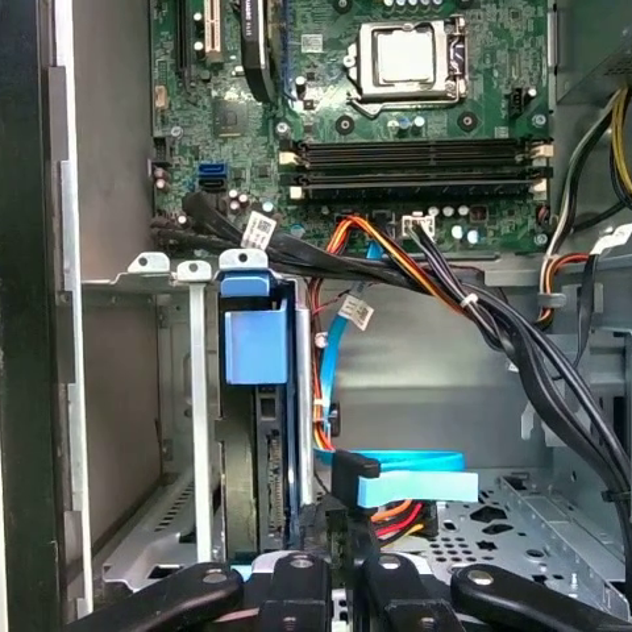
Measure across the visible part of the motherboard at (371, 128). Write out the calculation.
Real size ≈ 24.5 cm
Endpoints: (153, 128), (549, 128)
Size in pixels = 549 − 153 = 396 px
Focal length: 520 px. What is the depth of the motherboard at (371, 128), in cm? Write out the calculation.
Depth = focal length × real size ÷ size in pixels = 520 × 24.5 ÷ 396 = 32.2 cm
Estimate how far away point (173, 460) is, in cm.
34.3
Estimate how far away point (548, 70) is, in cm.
32.2
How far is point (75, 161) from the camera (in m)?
0.177
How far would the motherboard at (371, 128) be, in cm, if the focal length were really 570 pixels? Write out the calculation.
Depth = focal length × real size ÷ size in pixels = 570 × 24.5 ÷ 396 = 35.3 cm
